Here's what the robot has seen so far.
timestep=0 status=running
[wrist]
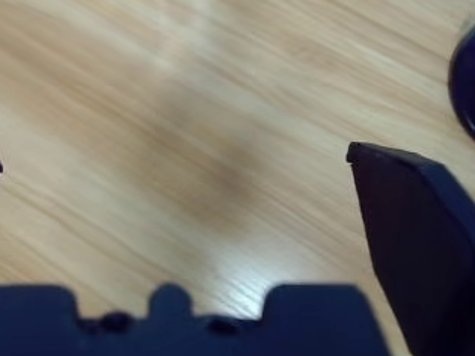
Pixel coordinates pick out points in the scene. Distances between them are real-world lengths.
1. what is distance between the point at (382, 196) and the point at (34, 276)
257 millimetres
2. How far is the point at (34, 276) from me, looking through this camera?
290 millimetres
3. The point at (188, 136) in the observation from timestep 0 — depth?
311 millimetres
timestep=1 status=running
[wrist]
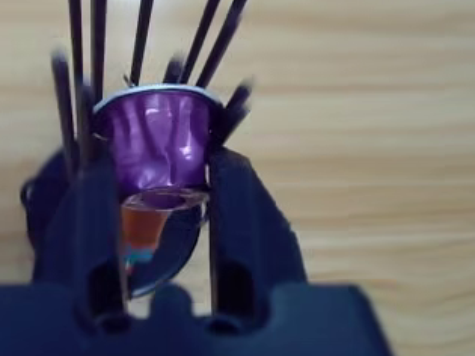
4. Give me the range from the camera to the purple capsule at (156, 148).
113 millimetres
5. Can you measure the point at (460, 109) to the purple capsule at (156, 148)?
340 millimetres
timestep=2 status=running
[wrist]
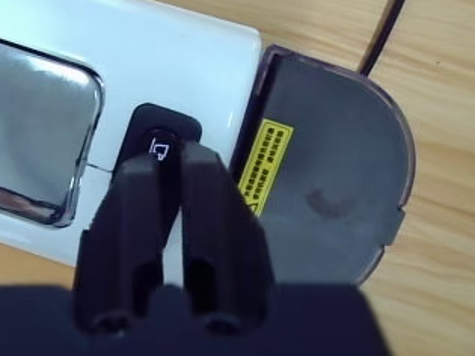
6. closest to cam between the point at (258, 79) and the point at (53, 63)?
the point at (53, 63)
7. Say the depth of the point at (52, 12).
128 millimetres
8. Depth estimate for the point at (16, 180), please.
126 millimetres
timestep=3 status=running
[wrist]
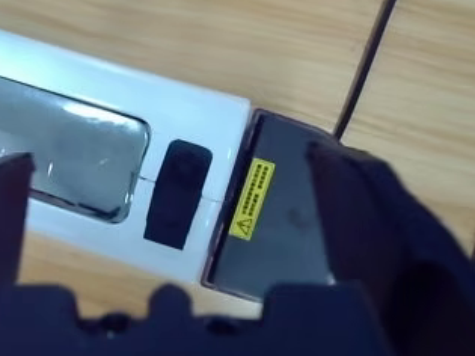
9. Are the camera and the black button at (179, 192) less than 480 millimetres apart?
yep
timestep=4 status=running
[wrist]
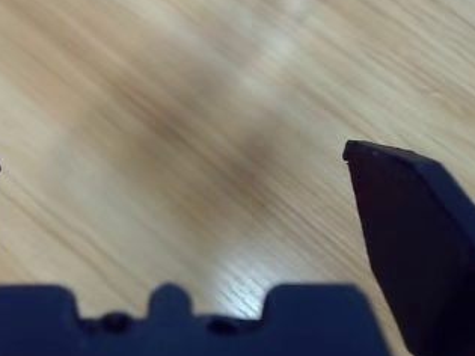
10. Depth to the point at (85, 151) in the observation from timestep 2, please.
122 millimetres
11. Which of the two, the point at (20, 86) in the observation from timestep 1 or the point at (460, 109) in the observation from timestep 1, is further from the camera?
the point at (460, 109) in the observation from timestep 1
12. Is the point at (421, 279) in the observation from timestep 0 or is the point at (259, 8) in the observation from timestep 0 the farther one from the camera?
the point at (259, 8) in the observation from timestep 0
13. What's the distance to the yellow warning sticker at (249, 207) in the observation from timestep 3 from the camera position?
253 millimetres
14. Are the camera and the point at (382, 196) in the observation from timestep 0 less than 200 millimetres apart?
yep
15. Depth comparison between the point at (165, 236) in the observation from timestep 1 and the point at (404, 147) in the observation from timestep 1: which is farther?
the point at (404, 147) in the observation from timestep 1
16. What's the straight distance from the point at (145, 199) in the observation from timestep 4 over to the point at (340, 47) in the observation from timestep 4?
136 millimetres
